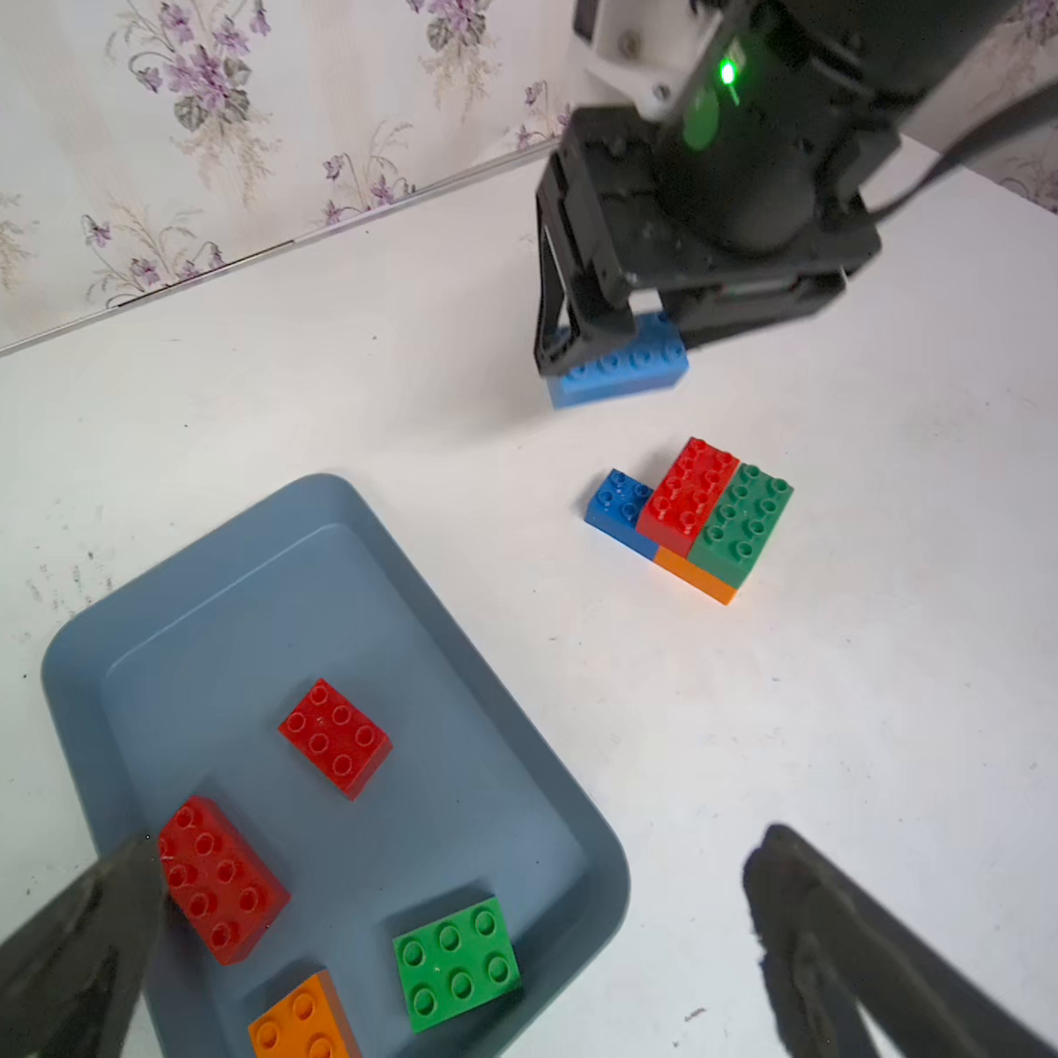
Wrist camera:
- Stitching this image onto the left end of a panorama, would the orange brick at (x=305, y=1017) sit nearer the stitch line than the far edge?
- No.
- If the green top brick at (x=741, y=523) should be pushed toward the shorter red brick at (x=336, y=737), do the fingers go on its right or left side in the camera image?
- Right.
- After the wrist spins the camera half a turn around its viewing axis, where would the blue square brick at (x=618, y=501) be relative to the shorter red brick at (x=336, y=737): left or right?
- Left.
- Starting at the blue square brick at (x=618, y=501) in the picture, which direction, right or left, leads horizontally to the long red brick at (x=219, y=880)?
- Left.
